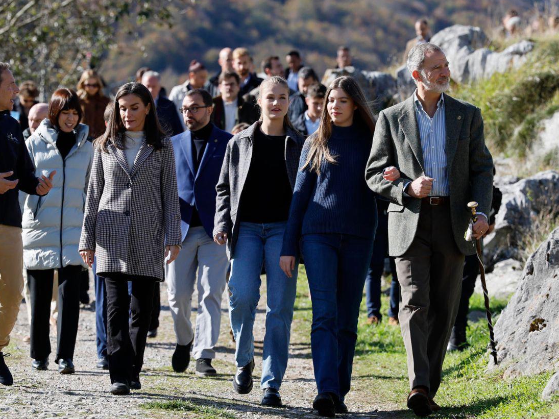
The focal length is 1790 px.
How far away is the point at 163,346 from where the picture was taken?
18.1m

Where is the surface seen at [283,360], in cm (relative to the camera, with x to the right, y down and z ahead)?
(2, 106, 1251)

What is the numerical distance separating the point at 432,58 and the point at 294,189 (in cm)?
147

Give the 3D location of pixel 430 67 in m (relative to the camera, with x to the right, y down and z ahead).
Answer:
(1.00, -0.94, 11.92)

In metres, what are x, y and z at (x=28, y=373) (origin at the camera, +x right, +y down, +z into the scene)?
(-1.98, 1.30, 14.11)

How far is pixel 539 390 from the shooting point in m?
11.4

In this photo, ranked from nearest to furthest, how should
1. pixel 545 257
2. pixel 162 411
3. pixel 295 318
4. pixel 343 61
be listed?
pixel 162 411 < pixel 545 257 < pixel 295 318 < pixel 343 61

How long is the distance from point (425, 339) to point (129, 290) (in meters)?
3.43

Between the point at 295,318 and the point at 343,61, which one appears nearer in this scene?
the point at 295,318

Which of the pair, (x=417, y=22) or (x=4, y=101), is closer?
(x=4, y=101)

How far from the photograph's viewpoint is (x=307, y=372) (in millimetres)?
16173

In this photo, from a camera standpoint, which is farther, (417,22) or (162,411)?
(417,22)

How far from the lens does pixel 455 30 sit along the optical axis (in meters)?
39.1

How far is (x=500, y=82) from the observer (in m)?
32.4

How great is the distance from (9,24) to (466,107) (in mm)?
28347

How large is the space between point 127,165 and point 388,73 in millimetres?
24997

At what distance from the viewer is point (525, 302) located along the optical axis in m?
14.2

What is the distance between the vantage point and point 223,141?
15670mm

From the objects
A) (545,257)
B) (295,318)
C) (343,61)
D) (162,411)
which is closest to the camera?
(162,411)

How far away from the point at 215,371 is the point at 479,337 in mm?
2904

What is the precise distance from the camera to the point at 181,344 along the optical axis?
15222 millimetres

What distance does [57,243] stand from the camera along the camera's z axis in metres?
14.8

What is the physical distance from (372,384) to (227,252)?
2.15m
